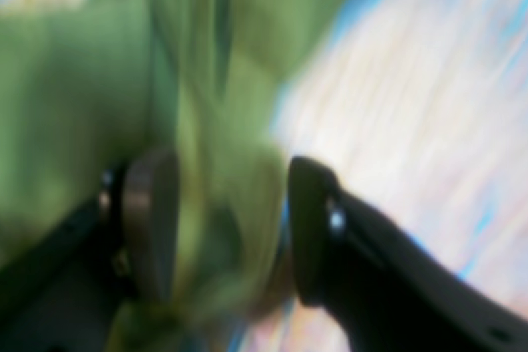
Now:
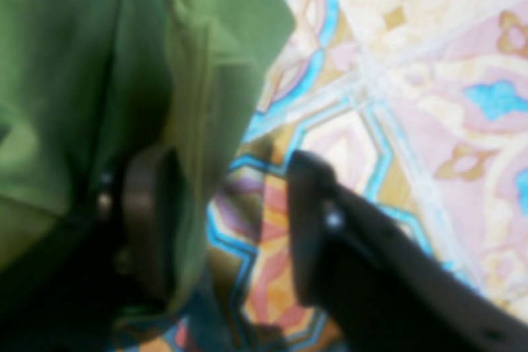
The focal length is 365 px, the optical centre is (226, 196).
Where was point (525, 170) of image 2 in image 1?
hidden
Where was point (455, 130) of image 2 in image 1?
hidden
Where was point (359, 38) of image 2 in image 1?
hidden
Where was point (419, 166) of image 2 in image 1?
hidden
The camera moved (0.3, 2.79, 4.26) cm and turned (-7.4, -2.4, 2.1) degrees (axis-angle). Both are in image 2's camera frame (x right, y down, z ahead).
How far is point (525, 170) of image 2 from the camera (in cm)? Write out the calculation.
Match in image 1: hidden, so can't triangulate
Estimated depth ≈ 11.6 cm
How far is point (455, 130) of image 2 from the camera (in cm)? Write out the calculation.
Match in image 1: hidden, so can't triangulate
Estimated depth ≈ 12.2 cm
